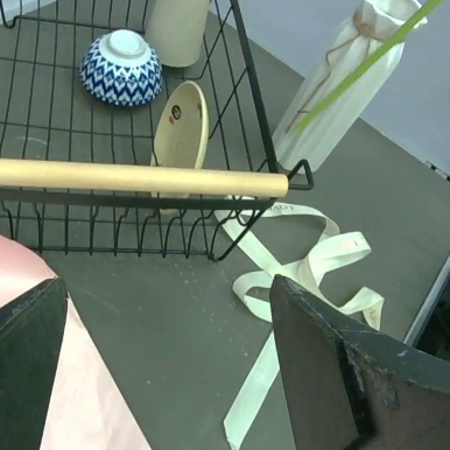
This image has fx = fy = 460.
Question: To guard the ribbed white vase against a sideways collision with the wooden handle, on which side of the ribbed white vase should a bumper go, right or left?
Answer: left

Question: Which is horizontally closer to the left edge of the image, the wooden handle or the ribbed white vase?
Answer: the wooden handle

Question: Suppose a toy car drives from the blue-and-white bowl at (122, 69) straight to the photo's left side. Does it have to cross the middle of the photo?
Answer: no

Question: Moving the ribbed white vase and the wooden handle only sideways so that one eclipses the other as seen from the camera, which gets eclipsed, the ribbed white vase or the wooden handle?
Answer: the ribbed white vase

